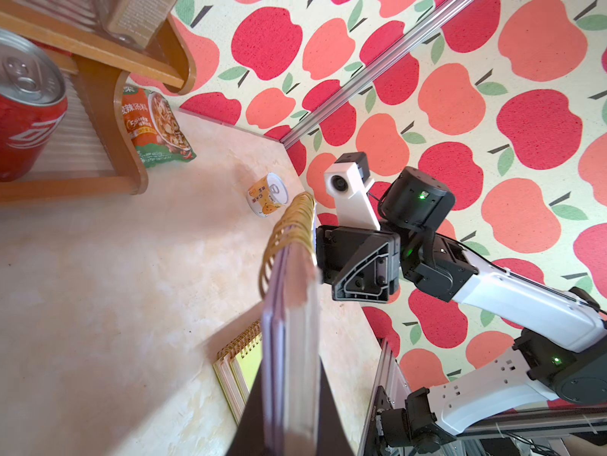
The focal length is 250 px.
Who's closer to the camera, the surface at (x=93, y=220) or the surface at (x=198, y=290)?
1. the surface at (x=198, y=290) 2. the surface at (x=93, y=220)
=> 2.
Who's closer to the camera, the surface at (x=175, y=230) or the surface at (x=535, y=88)?
1. the surface at (x=175, y=230) 2. the surface at (x=535, y=88)
=> 1.
Who's closer to the camera, the surface at (x=417, y=281) or the surface at (x=269, y=135)?
1. the surface at (x=269, y=135) 2. the surface at (x=417, y=281)
=> 2.
depth from camera for the surface at (x=3, y=293)
1. 0.190 meters 2. 0.335 meters
=> 1.
Let me check the distance from the surface at (x=417, y=281) to the surface at (x=3, y=293).
1. 0.722 meters 2. 0.412 meters
=> 2.
Report the point-to-point distance between the surface at (x=93, y=220) and the surface at (x=198, y=290).
1. 0.221 meters 2. 0.150 meters
=> 2.
